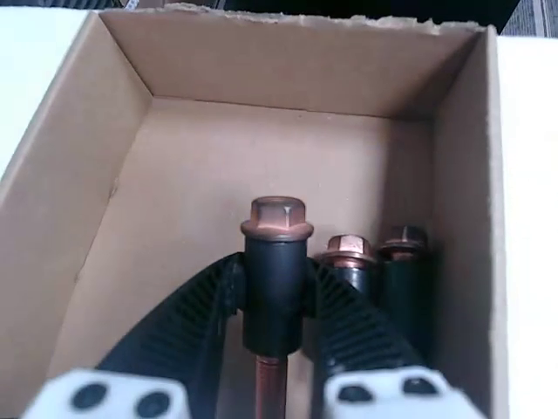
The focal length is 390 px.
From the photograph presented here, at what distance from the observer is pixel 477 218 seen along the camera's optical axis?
0.384 feet

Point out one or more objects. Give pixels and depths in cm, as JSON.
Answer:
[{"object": "cardboard box", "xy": [288, 65], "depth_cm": 16.4}, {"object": "sleeved bolt", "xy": [277, 221], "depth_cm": 11.9}]

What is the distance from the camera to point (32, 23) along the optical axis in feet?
0.80

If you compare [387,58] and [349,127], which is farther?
[349,127]

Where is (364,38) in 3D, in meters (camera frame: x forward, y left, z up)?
(0.146, -0.029, 0.063)

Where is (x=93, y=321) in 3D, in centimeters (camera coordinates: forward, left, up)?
(15.8, 7.7, -4.5)

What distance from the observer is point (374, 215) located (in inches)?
6.47

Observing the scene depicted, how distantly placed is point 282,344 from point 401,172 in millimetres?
92

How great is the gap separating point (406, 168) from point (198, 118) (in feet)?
0.33

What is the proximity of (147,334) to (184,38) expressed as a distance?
12.1 centimetres

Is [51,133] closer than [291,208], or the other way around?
[291,208]

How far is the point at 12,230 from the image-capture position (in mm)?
132

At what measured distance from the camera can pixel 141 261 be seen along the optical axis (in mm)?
166

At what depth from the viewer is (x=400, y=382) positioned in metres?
0.08

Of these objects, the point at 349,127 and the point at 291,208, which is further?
the point at 349,127

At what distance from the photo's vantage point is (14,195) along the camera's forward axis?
0.13m

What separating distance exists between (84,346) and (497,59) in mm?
182

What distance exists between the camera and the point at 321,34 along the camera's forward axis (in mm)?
147
